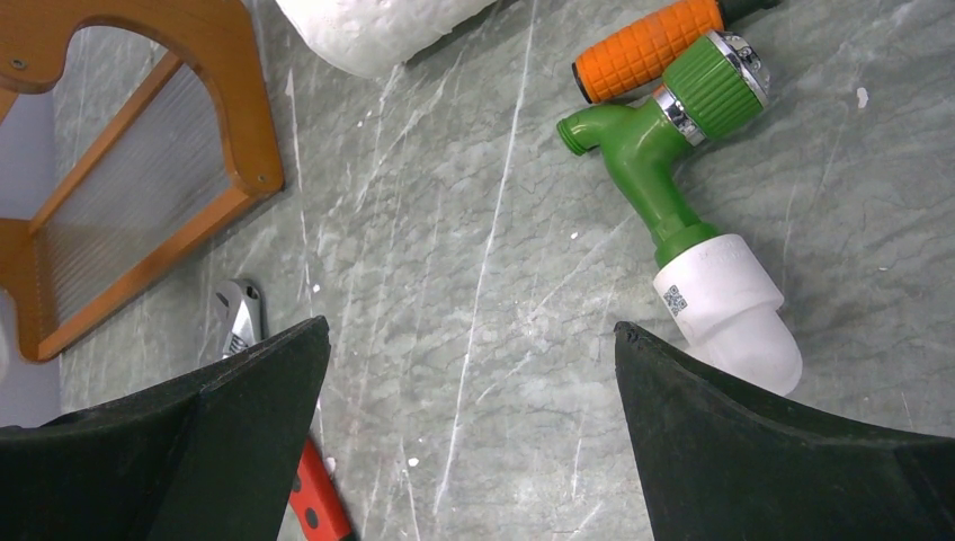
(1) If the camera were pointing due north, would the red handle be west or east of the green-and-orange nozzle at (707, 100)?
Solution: west
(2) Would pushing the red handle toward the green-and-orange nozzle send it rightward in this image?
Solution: yes
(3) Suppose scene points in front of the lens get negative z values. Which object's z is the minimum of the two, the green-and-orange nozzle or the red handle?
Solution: the red handle
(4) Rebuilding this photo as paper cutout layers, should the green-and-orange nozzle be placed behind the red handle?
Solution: no
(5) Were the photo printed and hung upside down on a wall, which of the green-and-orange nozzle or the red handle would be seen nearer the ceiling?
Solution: the red handle
